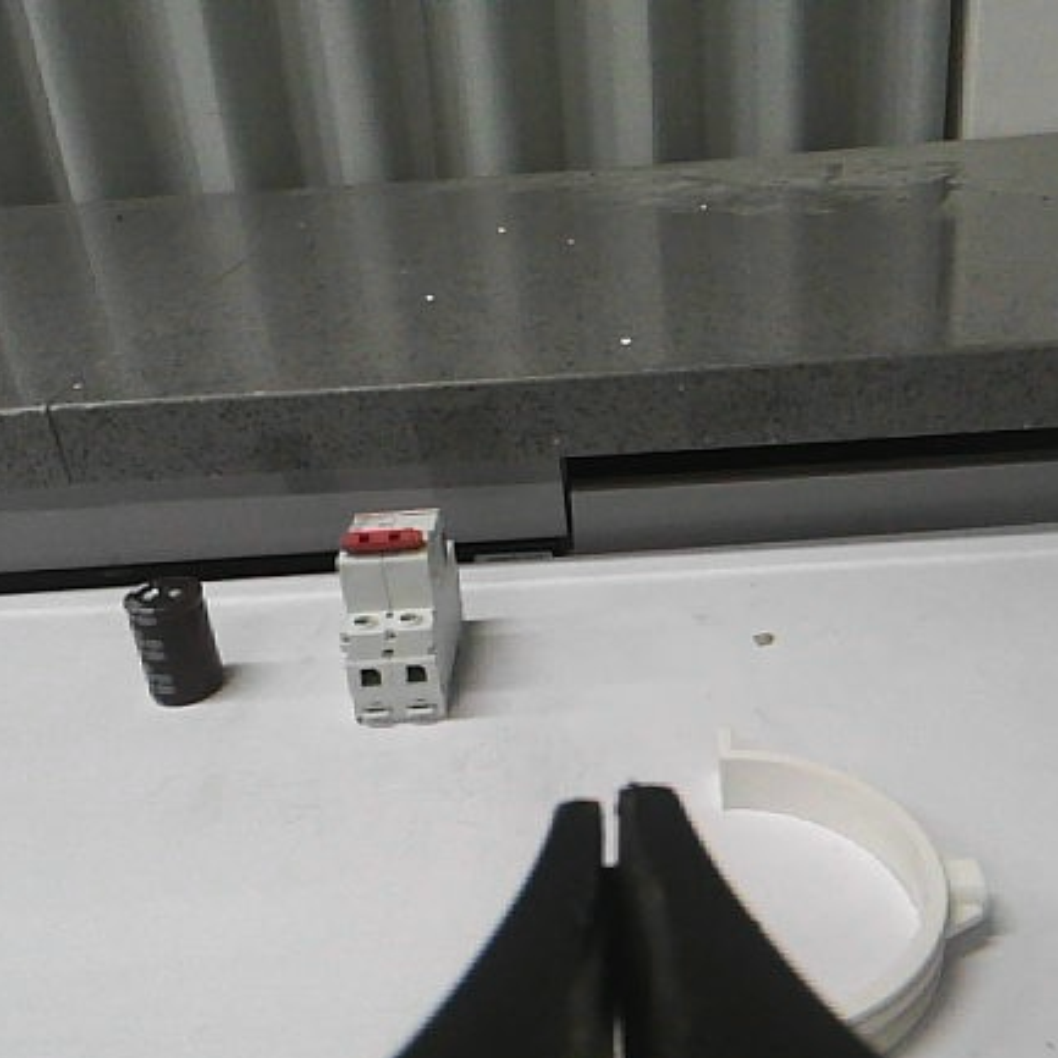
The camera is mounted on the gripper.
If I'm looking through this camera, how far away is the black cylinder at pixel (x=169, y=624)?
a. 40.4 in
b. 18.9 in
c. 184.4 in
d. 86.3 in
b.
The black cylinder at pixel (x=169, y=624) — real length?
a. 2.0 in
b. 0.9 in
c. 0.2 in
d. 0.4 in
a.
